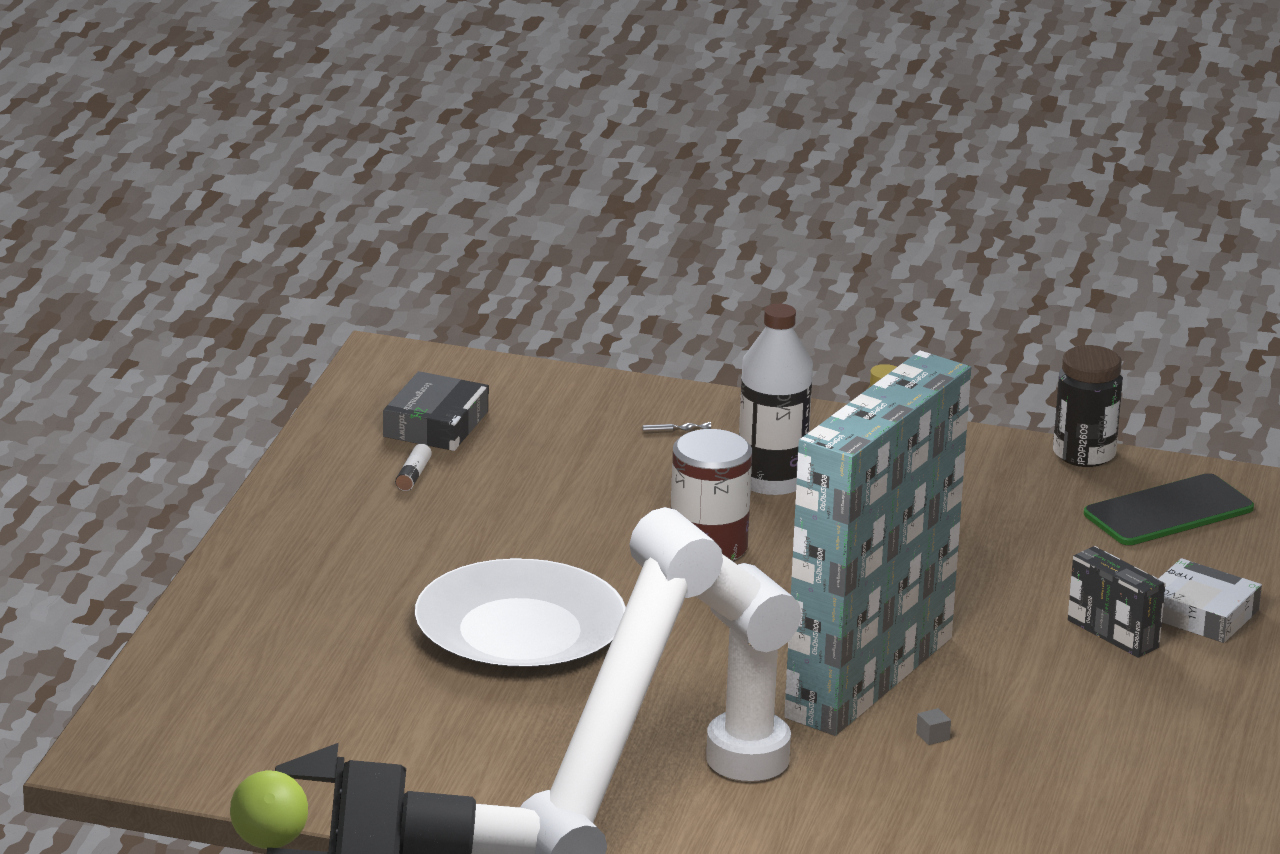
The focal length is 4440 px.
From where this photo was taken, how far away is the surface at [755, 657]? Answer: 3.78 metres
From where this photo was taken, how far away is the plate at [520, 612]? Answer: 4.06 metres
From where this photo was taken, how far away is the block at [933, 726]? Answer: 3.88 metres
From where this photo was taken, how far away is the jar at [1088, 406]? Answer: 4.31 metres
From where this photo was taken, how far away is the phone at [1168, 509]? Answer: 4.26 metres
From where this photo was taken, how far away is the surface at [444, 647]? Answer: 3.96 metres
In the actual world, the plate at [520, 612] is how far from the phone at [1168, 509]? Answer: 0.65 metres
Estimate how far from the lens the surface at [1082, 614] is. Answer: 4.06 metres
